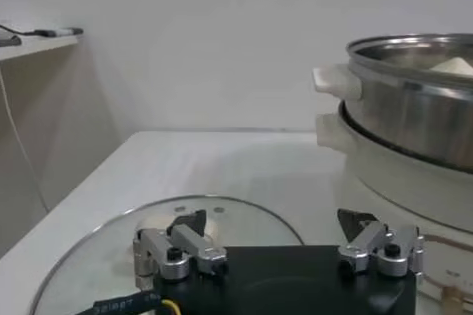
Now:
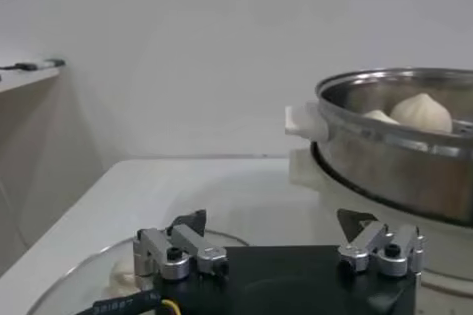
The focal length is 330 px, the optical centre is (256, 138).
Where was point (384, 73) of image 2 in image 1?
[417, 38]
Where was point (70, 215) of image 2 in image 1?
[90, 180]
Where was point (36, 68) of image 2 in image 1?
[55, 35]
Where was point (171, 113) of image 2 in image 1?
[189, 84]
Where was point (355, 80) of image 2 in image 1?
[385, 45]
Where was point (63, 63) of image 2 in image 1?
[81, 32]
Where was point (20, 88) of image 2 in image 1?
[40, 53]
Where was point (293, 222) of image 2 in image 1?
[314, 192]
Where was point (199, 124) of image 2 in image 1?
[217, 96]
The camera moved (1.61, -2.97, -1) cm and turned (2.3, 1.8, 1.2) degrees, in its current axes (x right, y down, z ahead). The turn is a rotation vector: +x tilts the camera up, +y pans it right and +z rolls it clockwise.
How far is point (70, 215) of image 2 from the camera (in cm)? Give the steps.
Match in image 1: (90, 180)
Lens distortion: small
Without the rotation = (90, 180) rotated by (-2.3, -1.8, -1.2) degrees = (77, 198)
Shift in y = 198 - 215 = -17 px
Pixels from centre = 198 - 138 = 60 px
Depth = (focal length * move down - pixels from centre * move ahead) / shift = (330 * (-2.97) - 60 * (-1)) / (-17) = (-980.1 - (-60)) / (-17) = -920.1 / (-17) = 54.1 cm
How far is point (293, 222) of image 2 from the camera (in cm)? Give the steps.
Match in image 1: (314, 192)
Lens distortion: small
Without the rotation = (314, 192) rotated by (-2.3, -1.8, -1.2) degrees = (305, 204)
Shift in y = 204 - 222 = -18 px
Pixels from centre = 204 - 138 = 66 px
Depth = (focal length * move down - pixels from centre * move ahead) / shift = (330 * (-2.97) - 66 * (-1)) / (-18) = (-980.1 - (-66)) / (-18) = -914.1 / (-18) = 50.8 cm
